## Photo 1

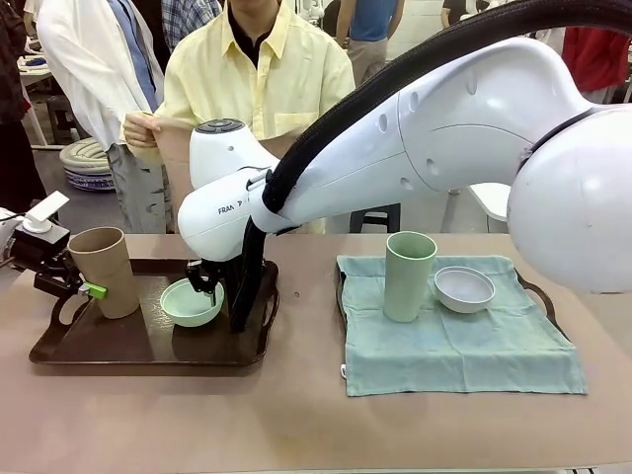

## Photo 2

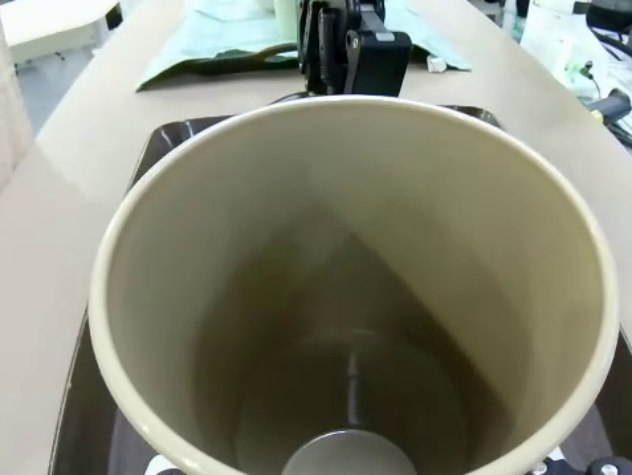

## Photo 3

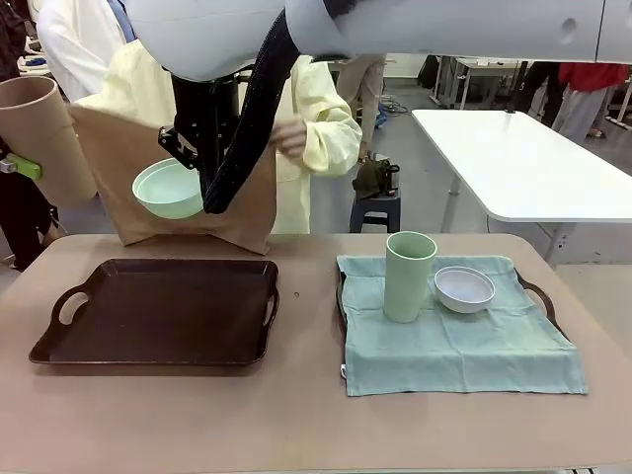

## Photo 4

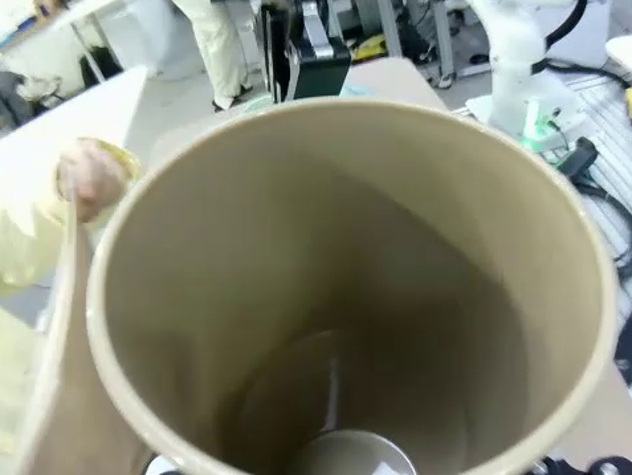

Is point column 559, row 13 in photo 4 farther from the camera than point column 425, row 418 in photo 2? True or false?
True
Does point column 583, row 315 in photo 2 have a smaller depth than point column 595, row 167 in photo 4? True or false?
True
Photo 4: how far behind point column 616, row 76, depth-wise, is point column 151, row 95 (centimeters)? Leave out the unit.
259.0
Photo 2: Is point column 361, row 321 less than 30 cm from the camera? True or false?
True
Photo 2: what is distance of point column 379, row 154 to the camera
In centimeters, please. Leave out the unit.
10.6
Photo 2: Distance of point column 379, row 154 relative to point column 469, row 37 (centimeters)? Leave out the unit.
59.3
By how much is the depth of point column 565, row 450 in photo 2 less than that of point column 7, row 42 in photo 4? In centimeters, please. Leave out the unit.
326.6
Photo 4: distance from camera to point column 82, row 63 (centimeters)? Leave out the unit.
369.9
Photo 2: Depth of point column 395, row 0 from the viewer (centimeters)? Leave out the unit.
64.5
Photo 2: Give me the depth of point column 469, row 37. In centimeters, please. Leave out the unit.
60.2
